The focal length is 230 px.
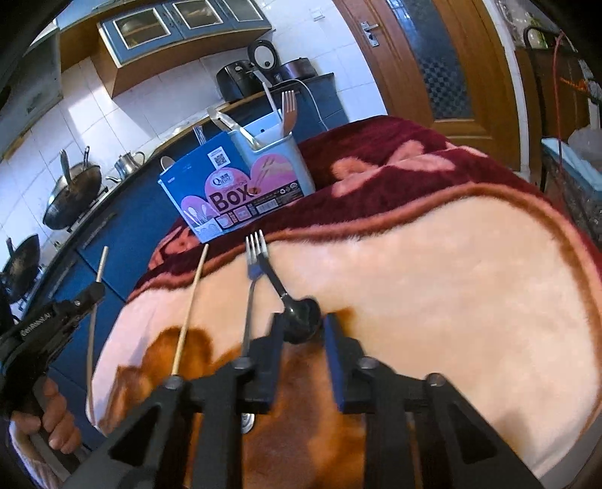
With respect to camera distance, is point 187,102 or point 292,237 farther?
point 187,102

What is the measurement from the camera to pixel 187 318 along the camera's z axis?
0.654ft

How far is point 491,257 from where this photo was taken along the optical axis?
106 mm

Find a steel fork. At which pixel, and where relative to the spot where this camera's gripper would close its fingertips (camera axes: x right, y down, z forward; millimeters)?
[250,286], offset (-44, -15, 61)

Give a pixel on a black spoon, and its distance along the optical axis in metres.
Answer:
[277,282], 0.170 metres

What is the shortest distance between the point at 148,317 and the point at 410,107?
1553mm

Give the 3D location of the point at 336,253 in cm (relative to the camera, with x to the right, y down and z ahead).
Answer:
(2.7, -0.6, 17.5)

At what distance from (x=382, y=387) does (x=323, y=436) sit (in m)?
0.048

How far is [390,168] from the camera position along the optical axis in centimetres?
23.3

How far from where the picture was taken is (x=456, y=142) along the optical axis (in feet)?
3.400

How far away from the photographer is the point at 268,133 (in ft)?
0.913

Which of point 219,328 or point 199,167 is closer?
point 219,328

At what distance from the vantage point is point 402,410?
54 millimetres

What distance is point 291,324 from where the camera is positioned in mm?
122

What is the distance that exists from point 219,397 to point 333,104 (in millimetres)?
1585

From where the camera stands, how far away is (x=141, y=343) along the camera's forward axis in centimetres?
20.9

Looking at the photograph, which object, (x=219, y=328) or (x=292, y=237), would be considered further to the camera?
(x=292, y=237)

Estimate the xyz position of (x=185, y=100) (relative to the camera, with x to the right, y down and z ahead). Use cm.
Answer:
(-68.9, -95.6, 99.4)

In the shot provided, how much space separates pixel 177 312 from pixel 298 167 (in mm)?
217

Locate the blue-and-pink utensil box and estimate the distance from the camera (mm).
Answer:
(230, 188), 262 mm
